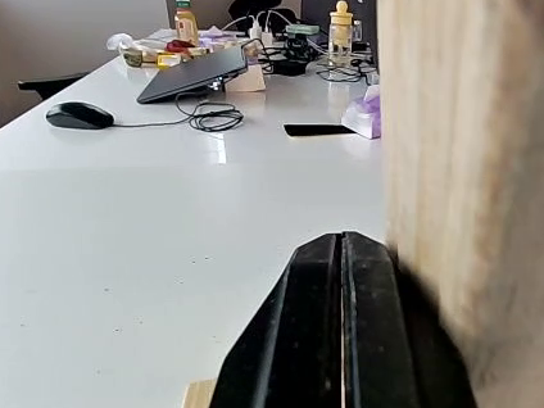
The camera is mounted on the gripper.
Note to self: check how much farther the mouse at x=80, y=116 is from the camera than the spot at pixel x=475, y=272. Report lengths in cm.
66.6 cm
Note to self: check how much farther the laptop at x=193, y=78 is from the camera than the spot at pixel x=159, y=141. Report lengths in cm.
21.7 cm
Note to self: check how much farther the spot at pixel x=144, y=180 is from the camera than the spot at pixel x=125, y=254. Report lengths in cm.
14.4 cm
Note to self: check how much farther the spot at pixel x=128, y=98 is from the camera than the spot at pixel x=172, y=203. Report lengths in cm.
41.4 cm
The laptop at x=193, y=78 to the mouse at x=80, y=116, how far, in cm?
25.6 cm
